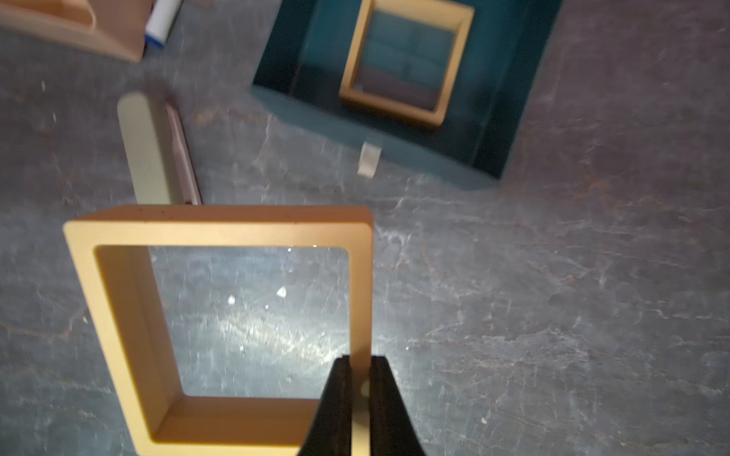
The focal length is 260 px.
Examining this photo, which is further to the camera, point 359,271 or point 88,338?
point 88,338

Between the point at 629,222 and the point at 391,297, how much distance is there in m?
0.225

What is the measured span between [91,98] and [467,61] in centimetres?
35.1

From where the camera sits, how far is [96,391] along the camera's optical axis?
25.1 centimetres

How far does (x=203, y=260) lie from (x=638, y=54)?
432mm

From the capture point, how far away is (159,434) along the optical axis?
100 millimetres

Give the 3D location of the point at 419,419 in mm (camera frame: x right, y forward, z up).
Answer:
(51, 253, -168)

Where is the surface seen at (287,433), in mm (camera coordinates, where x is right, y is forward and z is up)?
(-31, 103, -74)

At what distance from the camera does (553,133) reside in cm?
24.2

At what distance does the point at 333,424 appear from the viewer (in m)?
0.065

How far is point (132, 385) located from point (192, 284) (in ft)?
0.585

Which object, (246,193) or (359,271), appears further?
(246,193)

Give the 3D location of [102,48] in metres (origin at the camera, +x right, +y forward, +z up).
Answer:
(-0.234, 0.225, 0.149)

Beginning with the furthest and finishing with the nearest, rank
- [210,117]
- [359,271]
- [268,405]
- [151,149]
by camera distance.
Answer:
[210,117]
[151,149]
[268,405]
[359,271]

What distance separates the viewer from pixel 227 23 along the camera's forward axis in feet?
0.779

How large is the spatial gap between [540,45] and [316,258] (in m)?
0.229

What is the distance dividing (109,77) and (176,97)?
0.219ft

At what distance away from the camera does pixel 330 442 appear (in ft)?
0.200

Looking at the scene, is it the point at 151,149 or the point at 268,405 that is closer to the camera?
the point at 268,405

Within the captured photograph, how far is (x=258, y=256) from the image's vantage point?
246mm

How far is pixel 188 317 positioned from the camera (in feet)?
0.814

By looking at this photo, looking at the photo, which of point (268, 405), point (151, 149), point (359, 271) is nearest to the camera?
point (359, 271)

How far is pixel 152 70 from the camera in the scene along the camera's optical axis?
0.238 metres
